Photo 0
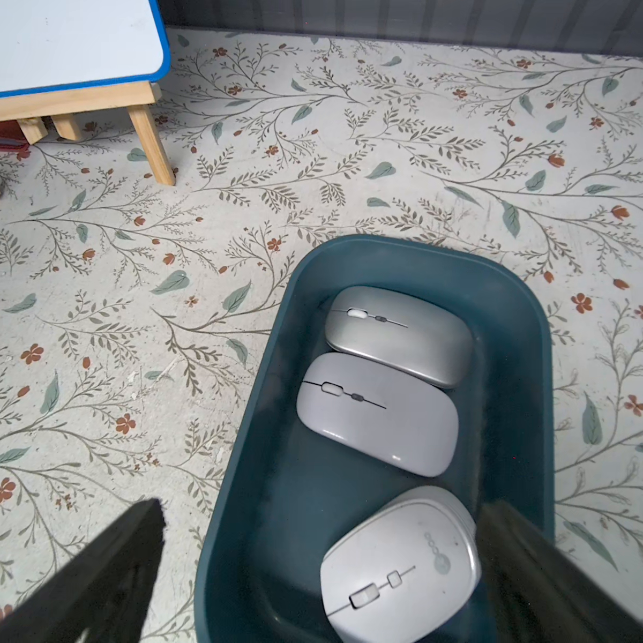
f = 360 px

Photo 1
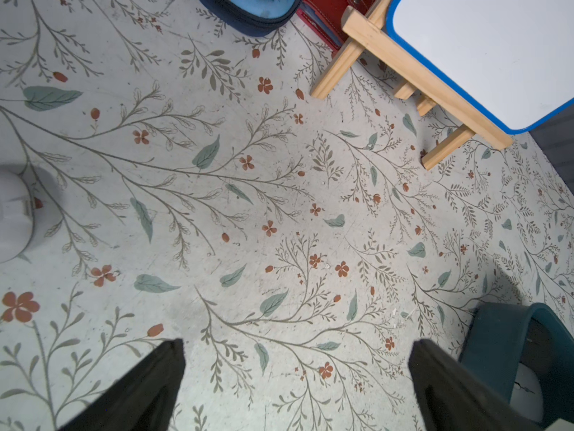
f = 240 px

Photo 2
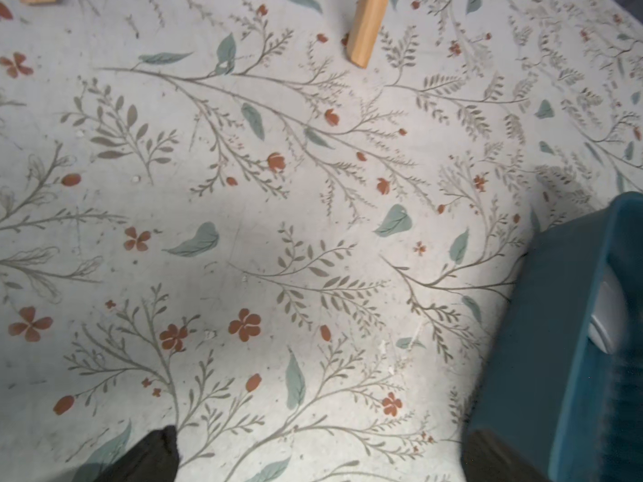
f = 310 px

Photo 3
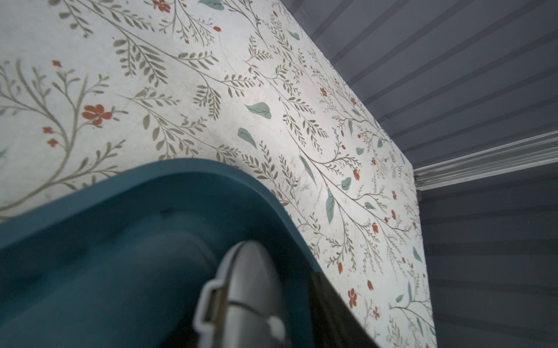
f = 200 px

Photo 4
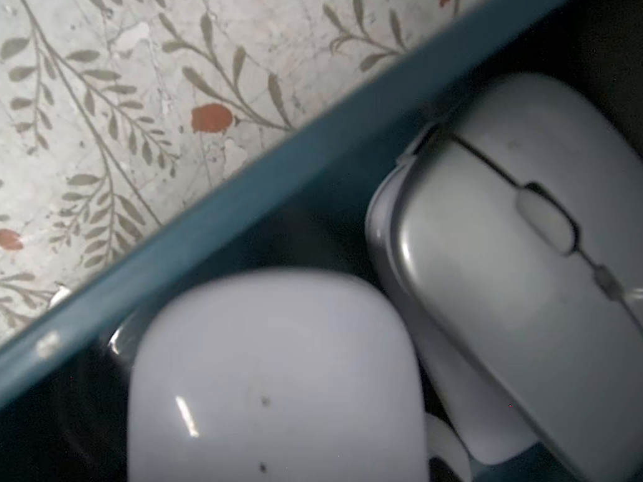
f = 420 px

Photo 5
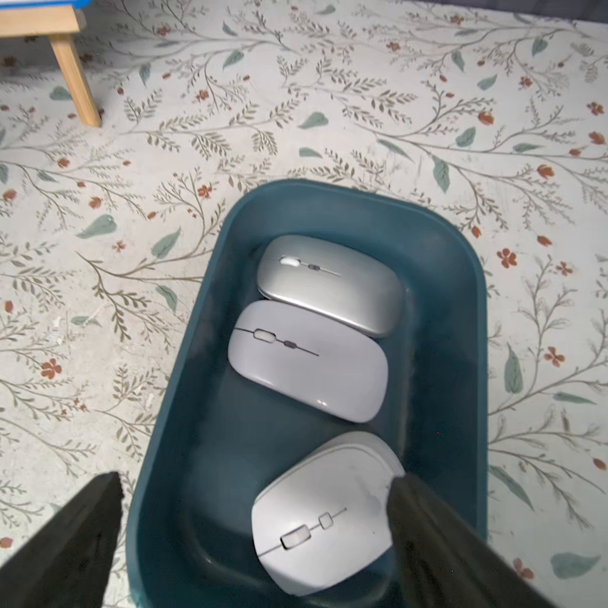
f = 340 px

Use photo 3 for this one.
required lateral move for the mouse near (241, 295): left
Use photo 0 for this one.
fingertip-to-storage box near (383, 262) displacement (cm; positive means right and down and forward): [4.1, -0.1, 19.7]
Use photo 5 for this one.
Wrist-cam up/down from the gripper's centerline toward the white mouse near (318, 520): down
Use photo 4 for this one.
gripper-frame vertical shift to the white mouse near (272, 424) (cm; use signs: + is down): -3.3
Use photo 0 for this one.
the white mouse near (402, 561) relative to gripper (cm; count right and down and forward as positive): [4.2, 11.2, 5.8]
